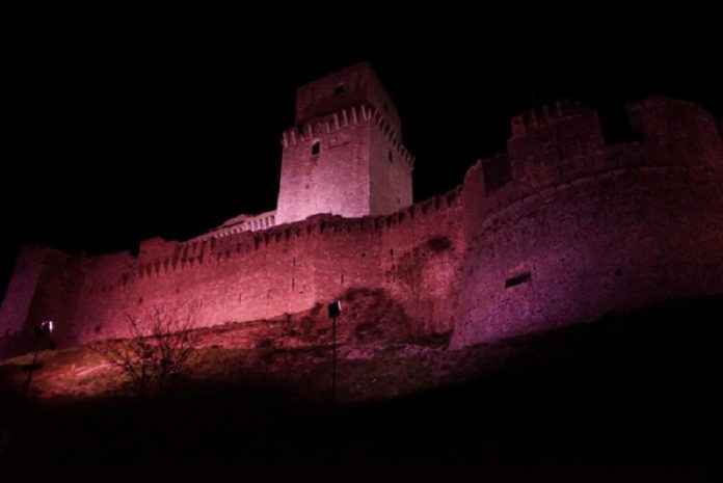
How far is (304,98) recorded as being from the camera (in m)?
40.4

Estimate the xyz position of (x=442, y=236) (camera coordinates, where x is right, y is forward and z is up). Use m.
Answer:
(3.18, 24.28, 0.21)

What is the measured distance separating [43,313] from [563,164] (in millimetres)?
30404

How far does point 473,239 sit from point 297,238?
9817 millimetres

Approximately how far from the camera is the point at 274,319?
26.3m

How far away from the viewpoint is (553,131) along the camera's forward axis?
18.8m

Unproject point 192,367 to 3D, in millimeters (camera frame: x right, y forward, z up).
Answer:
(-6045, 21984, -4502)

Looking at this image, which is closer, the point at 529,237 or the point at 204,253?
the point at 529,237

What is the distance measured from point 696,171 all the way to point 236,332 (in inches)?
709

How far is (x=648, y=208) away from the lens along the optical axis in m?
16.5

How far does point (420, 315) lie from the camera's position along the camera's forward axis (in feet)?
76.0

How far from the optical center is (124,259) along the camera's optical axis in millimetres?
35938

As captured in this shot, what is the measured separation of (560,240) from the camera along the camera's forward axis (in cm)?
1716

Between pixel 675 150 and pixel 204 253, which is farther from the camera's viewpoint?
pixel 204 253

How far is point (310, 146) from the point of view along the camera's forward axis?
1483 inches

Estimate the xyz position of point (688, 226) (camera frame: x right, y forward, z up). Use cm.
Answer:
(857, 1609, 38)

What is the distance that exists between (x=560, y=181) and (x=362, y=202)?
1695cm

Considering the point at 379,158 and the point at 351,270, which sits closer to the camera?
the point at 351,270

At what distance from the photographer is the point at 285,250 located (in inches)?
1102

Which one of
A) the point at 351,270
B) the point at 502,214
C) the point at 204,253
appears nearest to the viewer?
the point at 502,214

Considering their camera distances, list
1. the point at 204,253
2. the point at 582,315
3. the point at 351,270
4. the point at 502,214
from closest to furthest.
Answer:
the point at 582,315
the point at 502,214
the point at 351,270
the point at 204,253

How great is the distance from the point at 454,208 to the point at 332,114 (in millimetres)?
15784

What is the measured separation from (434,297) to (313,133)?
18.1 metres
